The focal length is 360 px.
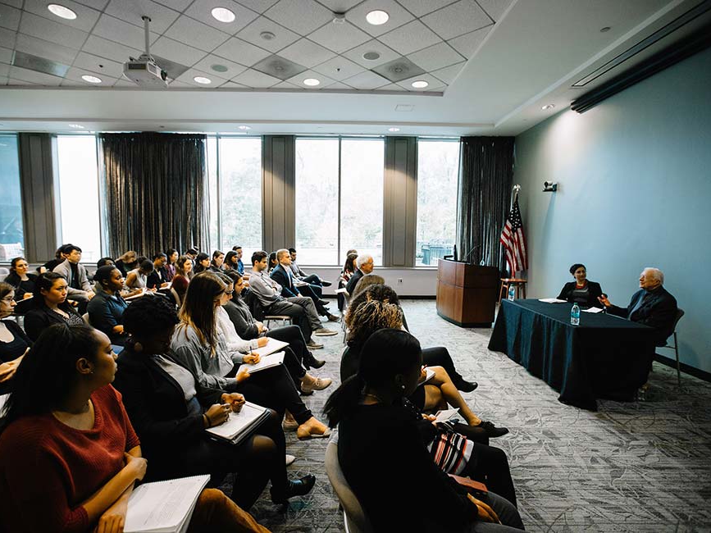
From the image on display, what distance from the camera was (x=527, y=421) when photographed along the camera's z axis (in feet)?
9.89

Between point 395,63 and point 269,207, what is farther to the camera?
point 269,207

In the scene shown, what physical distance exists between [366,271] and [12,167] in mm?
9232

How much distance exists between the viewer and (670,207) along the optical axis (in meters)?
4.49

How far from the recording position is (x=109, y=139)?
328 inches

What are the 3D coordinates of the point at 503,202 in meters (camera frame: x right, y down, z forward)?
(3.49, -1.50, 8.56)

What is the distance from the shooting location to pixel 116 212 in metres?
8.41

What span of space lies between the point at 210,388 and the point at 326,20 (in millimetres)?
3940

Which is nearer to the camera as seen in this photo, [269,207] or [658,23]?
[658,23]

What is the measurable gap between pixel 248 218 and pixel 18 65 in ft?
14.9

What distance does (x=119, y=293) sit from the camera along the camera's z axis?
3.67 metres

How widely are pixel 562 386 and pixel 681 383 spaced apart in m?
1.59

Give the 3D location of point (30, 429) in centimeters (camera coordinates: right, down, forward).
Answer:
(-92, 46, 102)

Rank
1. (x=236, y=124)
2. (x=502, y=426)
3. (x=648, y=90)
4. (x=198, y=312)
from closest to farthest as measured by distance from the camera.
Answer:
(x=198, y=312), (x=502, y=426), (x=648, y=90), (x=236, y=124)

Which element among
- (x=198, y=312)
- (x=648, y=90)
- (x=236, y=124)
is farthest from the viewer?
(x=236, y=124)

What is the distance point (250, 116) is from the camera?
724 cm

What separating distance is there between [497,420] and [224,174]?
25.8 feet

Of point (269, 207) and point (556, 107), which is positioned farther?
point (269, 207)

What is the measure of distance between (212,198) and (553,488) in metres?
8.46

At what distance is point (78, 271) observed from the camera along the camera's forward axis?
5484mm

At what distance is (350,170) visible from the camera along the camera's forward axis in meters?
8.69

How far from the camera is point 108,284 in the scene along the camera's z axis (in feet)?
10.8

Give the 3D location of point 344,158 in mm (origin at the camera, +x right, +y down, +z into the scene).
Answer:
(-260, -2584, 8661)
